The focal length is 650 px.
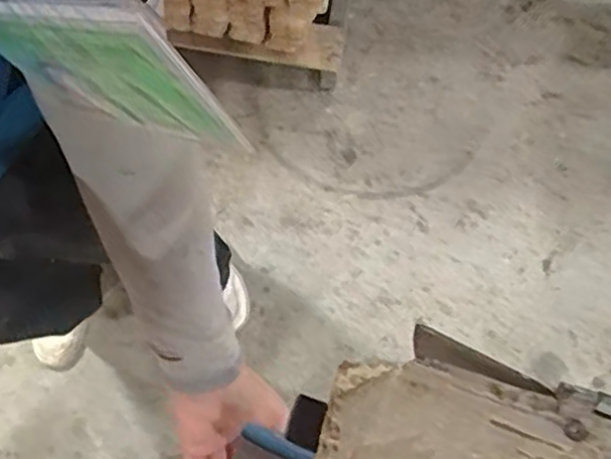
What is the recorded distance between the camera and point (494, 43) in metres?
1.406

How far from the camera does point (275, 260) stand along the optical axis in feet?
4.155

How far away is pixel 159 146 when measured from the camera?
36.7cm

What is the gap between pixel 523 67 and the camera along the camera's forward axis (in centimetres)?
139.8

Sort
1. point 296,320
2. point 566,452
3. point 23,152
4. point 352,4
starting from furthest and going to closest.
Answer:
point 352,4
point 296,320
point 23,152
point 566,452

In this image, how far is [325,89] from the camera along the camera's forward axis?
1.345 m

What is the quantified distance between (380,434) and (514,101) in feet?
4.151

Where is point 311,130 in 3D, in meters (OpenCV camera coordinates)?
(0.012, -0.204, 1.332)

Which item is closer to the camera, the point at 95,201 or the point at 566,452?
the point at 566,452

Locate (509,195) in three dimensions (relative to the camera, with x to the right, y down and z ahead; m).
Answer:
(0.406, -0.069, 1.322)

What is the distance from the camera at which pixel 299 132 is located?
1.330 metres

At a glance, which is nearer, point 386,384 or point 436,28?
point 386,384

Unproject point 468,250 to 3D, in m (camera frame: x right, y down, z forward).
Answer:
(0.318, 0.038, 1.304)

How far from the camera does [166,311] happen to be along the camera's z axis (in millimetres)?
436

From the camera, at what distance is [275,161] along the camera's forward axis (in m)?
1.304

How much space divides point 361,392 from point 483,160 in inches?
46.63

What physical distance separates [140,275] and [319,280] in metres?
0.856

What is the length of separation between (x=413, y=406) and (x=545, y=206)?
119.2 centimetres

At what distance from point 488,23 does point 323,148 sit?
1.530 feet

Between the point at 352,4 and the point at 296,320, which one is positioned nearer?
the point at 296,320

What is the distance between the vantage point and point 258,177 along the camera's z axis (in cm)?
129.4

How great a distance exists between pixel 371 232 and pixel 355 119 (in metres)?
0.242

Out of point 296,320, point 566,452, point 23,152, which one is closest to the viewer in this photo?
point 566,452
